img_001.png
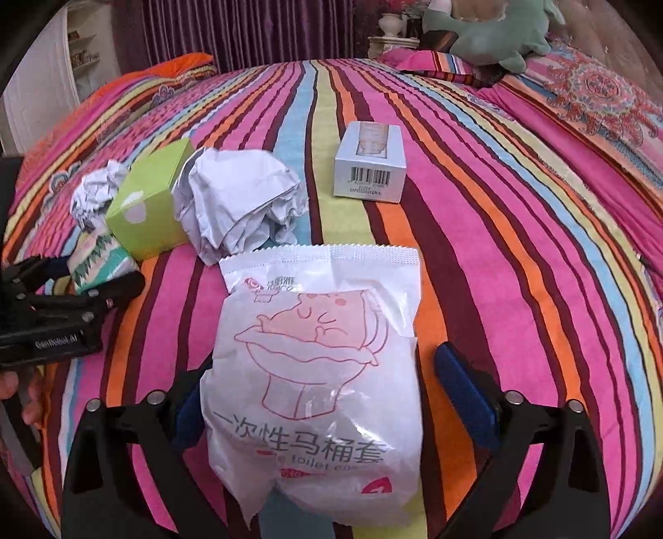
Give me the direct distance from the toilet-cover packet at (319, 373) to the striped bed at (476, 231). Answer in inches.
Approx. 5.5in.

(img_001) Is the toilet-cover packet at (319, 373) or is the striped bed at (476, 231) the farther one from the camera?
The striped bed.

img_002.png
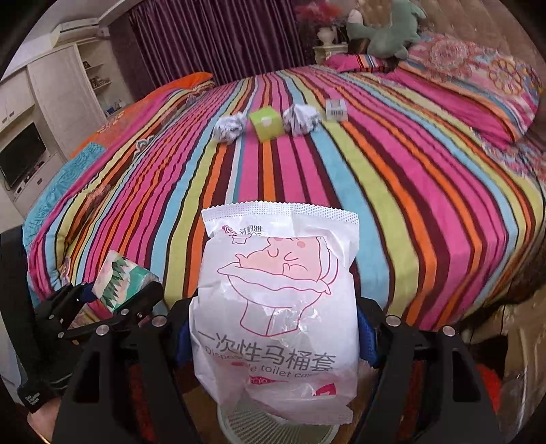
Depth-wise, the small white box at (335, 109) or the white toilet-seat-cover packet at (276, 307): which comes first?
The white toilet-seat-cover packet.

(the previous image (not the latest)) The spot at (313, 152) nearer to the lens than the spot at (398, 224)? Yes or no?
No.

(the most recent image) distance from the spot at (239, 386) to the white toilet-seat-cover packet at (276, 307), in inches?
Approx. 1.7in.

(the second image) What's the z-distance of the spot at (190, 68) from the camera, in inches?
Approx. 82.4in.

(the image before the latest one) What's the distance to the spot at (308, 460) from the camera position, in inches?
Approx. 2.4in.

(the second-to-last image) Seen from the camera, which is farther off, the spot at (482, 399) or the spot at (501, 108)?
The spot at (501, 108).

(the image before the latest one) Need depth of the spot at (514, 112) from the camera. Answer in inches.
Approx. 14.7in.

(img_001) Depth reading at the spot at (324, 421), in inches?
Approx. 2.6in.

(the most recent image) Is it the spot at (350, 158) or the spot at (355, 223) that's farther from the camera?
The spot at (350, 158).

